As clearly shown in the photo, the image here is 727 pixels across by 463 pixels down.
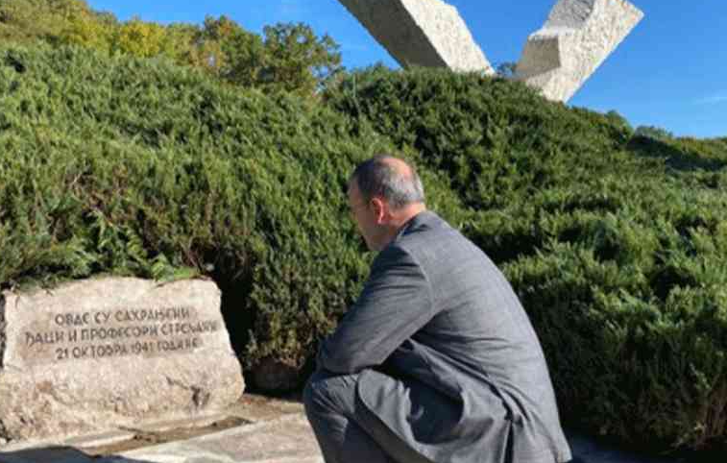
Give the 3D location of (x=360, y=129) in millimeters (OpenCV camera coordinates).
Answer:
(-33, -1049, 7520)

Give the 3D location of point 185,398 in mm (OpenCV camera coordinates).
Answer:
(-1042, 977, 4214)

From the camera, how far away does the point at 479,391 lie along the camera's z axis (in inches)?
89.0

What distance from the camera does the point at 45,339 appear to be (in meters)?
3.77

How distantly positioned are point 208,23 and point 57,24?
10.4m

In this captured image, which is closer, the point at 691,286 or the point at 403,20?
the point at 691,286

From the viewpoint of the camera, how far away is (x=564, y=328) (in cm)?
415

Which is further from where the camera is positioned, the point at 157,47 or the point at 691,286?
the point at 157,47

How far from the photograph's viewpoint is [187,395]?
4219mm

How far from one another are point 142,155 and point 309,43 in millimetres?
17147

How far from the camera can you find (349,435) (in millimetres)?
2315

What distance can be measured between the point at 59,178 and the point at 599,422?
11.0 ft

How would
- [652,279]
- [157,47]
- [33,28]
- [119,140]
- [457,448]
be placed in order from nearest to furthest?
[457,448]
[652,279]
[119,140]
[157,47]
[33,28]

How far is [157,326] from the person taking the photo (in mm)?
4189

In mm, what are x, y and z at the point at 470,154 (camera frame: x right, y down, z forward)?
(1125, -818, 7827)

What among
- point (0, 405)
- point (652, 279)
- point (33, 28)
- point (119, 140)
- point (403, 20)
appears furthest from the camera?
point (33, 28)

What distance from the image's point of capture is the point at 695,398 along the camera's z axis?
11.9 ft

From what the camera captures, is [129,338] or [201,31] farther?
[201,31]

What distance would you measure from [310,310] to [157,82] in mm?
3701

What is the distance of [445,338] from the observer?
2323 millimetres

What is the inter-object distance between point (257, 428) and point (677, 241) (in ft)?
9.13

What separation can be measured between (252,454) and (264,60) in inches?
726

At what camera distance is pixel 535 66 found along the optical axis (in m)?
14.6
